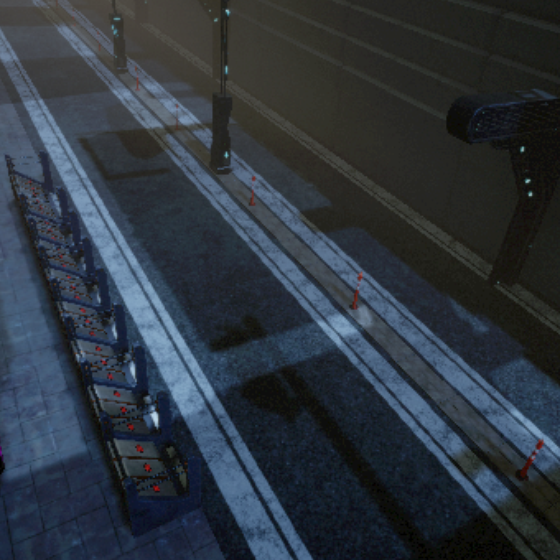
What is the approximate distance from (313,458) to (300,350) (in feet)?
8.55

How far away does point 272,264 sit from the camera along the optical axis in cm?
1337

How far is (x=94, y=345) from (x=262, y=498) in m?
4.15

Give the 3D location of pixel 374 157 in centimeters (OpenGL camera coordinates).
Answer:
(325, 417, -1775)

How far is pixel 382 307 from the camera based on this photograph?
40.3 feet

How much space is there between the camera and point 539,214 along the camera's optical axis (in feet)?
39.9

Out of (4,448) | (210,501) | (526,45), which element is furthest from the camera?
(526,45)

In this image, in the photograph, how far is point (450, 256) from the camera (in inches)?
566

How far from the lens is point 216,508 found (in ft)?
26.3

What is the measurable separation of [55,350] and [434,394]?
738cm

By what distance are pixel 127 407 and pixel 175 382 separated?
4.09 feet

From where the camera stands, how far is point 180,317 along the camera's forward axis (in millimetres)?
11492

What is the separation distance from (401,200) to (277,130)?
6.56 metres

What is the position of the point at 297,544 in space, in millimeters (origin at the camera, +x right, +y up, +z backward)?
(266, -3831, -7648)

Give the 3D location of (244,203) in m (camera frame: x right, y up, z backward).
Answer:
(-1.02, 2.28, -15.80)

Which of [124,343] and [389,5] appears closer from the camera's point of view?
[124,343]

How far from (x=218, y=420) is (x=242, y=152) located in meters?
11.9

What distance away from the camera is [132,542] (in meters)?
7.55

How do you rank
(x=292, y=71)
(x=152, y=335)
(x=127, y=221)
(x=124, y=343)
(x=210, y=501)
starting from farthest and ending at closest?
(x=292, y=71), (x=127, y=221), (x=152, y=335), (x=124, y=343), (x=210, y=501)

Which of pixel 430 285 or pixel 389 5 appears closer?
pixel 430 285

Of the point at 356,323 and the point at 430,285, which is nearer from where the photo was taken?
the point at 356,323

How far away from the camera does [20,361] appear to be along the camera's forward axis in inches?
400

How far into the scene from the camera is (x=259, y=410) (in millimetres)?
9568
